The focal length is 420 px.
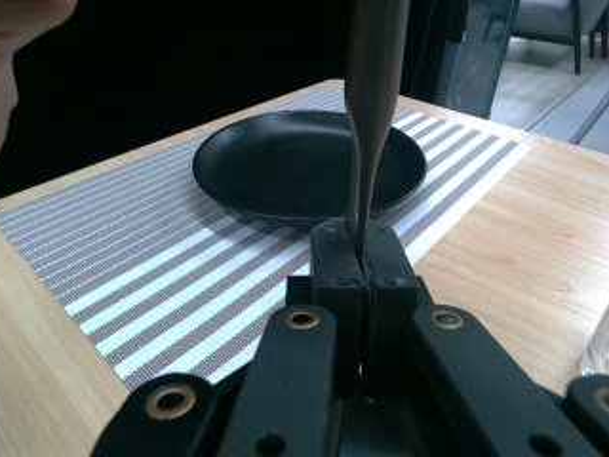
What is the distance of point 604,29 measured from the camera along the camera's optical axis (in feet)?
9.71

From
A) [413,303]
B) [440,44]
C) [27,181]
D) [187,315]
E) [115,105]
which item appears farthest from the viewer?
[440,44]

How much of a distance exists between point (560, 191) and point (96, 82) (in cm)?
103.3

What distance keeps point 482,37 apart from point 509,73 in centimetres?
136.5

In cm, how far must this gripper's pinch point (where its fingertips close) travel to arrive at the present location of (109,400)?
17.9

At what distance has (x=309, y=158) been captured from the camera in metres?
0.42

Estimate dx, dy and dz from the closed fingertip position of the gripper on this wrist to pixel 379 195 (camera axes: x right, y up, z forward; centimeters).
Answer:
(5.4, 3.5, 24.7)

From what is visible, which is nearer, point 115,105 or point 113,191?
point 113,191

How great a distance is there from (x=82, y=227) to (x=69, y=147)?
0.82m

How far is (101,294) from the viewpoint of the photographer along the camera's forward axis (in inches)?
11.13

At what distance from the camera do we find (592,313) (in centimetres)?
26.3

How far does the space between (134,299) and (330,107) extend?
0.37 m

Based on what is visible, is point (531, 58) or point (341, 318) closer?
point (341, 318)

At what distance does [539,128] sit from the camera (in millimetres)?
2067

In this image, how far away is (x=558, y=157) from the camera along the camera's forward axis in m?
0.44

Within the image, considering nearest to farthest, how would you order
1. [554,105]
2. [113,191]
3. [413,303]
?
[413,303] → [113,191] → [554,105]

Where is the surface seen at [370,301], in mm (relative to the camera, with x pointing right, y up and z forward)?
(13, -14, 80)

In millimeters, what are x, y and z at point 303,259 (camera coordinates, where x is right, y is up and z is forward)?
(-1, -23, 308)

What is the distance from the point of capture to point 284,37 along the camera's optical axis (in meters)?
1.40

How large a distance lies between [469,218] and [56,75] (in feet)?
3.23

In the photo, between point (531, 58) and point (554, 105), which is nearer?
point (554, 105)

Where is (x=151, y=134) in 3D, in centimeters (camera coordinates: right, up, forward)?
(-43.5, 26.8, 118.4)

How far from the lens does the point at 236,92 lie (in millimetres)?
1350

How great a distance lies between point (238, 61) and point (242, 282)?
1.17 m

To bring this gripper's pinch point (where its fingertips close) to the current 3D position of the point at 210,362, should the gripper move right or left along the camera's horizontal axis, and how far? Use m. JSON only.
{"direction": "left", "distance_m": 0.065}

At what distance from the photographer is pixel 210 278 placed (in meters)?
0.29

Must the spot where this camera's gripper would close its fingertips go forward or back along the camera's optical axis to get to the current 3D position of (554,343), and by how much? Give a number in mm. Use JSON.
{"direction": "forward", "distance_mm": 132}
